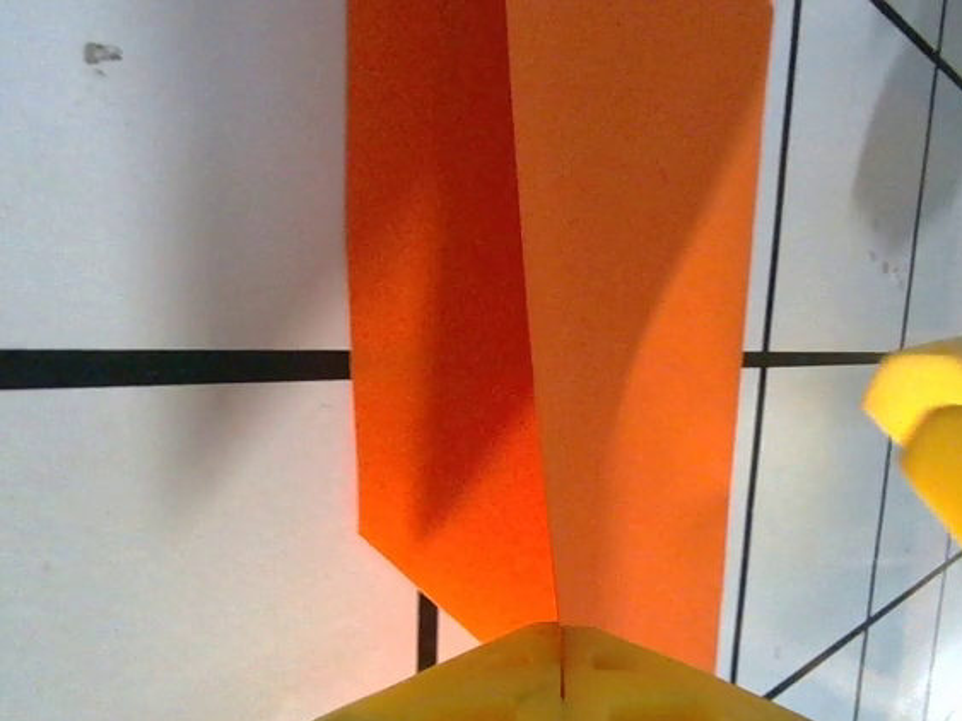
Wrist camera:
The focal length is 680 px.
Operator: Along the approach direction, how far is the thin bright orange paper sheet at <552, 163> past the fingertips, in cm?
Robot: Looks like 4.3 cm.
